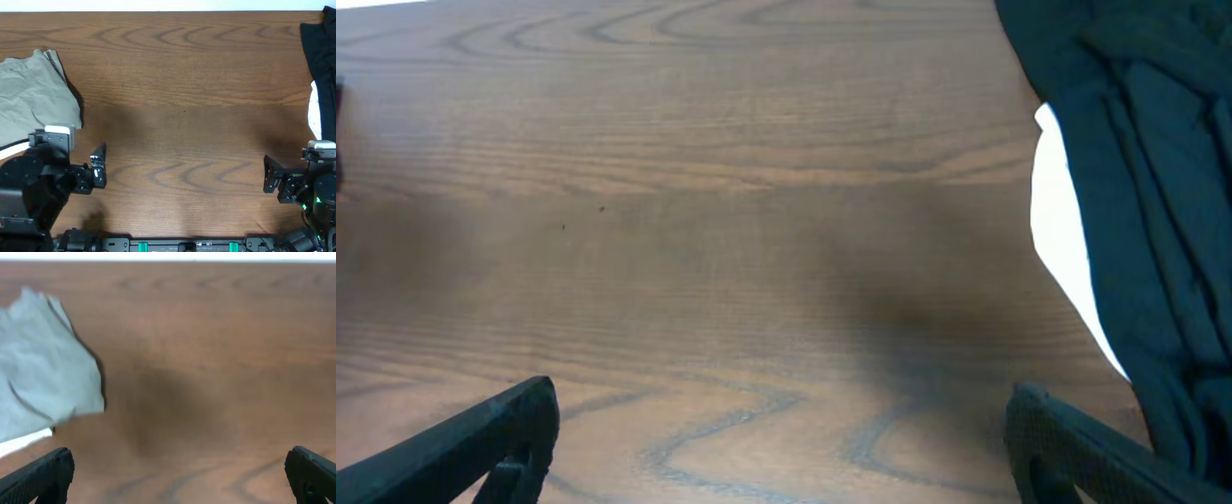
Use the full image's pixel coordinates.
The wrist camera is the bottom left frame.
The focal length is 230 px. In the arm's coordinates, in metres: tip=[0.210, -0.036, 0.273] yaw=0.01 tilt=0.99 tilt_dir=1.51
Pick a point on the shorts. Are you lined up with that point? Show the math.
Shorts: at (18, 392)
Going straight down, the gripper lands at: (159, 495)
Offset right in the picture ≈ -0.213 m
Offset up in the picture ≈ 0.125 m
Picture right, in the arm's axes = (cos(yaw), sin(yaw)) = (cos(0.01), sin(0.01)) = (1.000, 0.010)
Picture up, in the arm's axes = (-sin(yaw), cos(yaw)) = (-0.010, 1.000)
Move = offset right × picture right + offset up × picture up = -0.213 × (1.000, 0.010) + 0.125 × (-0.010, 1.000) = (-0.214, 0.123) m
Goal = tip + move = (0.210, -0.036) + (-0.214, 0.123) = (-0.004, 0.087) m
Distance to move = √((-0.214)² + 0.123²) = 0.247 m
Lined up (within 0.02 m)? 0.247 ≥ 0.02, so no
